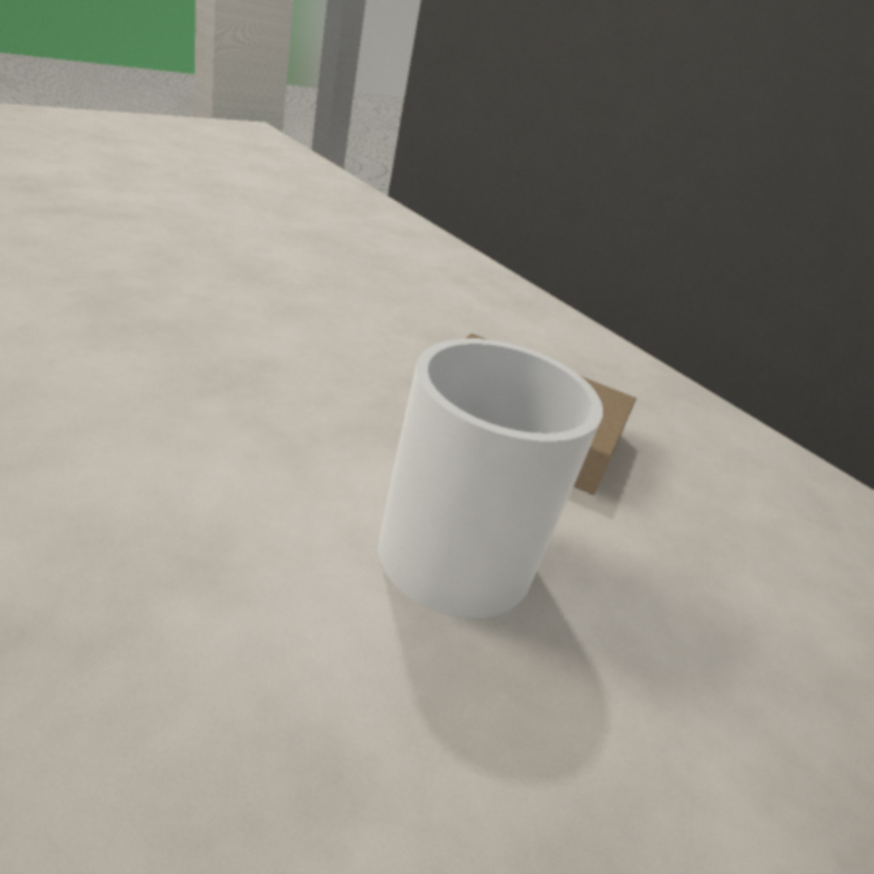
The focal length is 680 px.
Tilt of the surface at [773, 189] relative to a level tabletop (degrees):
90°
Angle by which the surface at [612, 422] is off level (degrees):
0°
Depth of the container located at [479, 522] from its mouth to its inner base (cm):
9 centimeters
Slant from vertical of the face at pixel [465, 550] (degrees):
1°
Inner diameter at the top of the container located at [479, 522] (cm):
6 centimeters
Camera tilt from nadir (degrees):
57°
